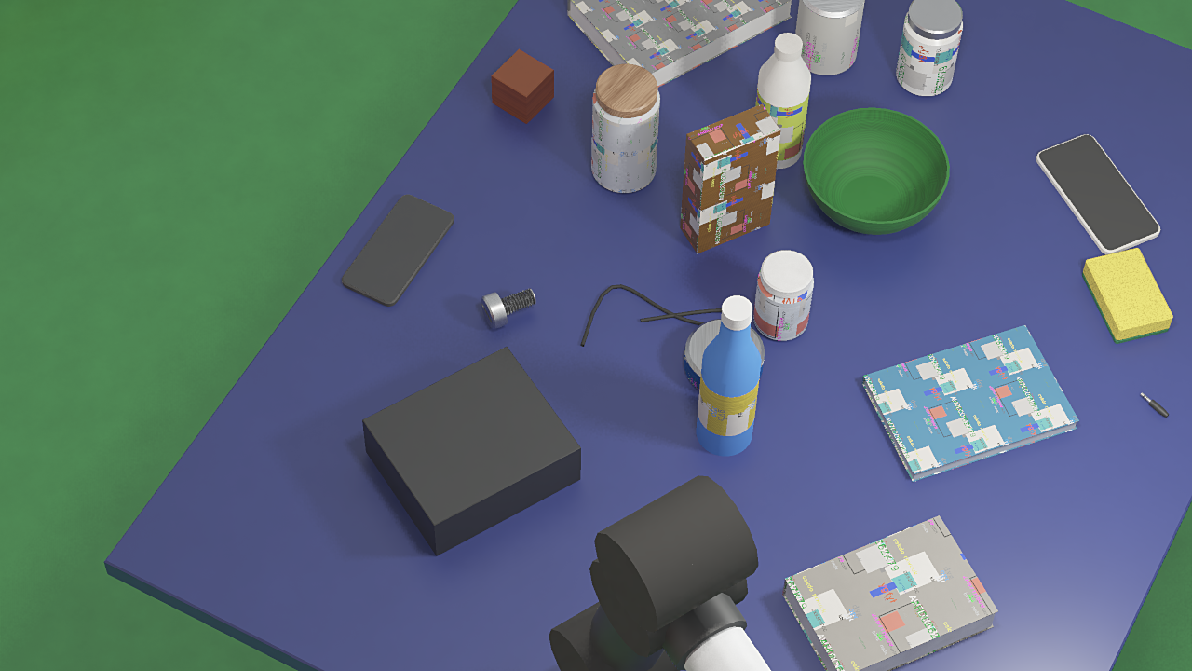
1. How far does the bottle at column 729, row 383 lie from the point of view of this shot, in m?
Maybe 2.59 m.
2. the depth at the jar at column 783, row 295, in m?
2.72 m, roughly.
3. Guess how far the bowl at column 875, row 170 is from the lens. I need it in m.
Depth: 2.92 m.
